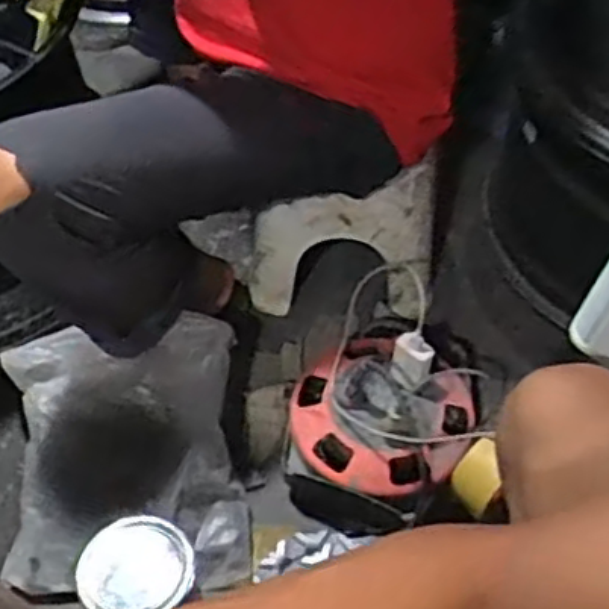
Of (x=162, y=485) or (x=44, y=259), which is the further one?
(x=162, y=485)

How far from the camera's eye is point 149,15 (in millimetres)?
1191

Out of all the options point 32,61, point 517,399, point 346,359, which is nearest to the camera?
point 517,399

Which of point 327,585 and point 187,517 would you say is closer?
point 327,585

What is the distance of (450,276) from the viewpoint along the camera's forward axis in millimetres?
1139

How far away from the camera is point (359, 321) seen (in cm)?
107.7

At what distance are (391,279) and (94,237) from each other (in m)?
0.44

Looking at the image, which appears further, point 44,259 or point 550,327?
point 550,327

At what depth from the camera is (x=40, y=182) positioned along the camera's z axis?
725 millimetres

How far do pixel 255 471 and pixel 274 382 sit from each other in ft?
0.38

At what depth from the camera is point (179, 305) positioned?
98.7cm

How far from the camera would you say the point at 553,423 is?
61.6 cm

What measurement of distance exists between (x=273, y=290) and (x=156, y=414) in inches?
10.16

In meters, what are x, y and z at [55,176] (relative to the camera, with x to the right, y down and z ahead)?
(-0.203, -0.105, 0.734)

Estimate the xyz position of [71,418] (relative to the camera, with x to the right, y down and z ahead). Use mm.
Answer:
(-244, 120, 954)

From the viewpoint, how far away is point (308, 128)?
2.750 feet

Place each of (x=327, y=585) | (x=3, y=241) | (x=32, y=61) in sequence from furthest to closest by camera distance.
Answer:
1. (x=32, y=61)
2. (x=3, y=241)
3. (x=327, y=585)

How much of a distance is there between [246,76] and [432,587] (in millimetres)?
590

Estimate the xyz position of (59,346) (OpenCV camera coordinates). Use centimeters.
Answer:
(-27.0, 4.6, 100.0)

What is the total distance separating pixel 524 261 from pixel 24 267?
548 millimetres

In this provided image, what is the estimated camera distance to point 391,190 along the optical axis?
102.7cm

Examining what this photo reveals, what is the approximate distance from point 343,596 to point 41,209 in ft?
1.45

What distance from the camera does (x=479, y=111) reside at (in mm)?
1486
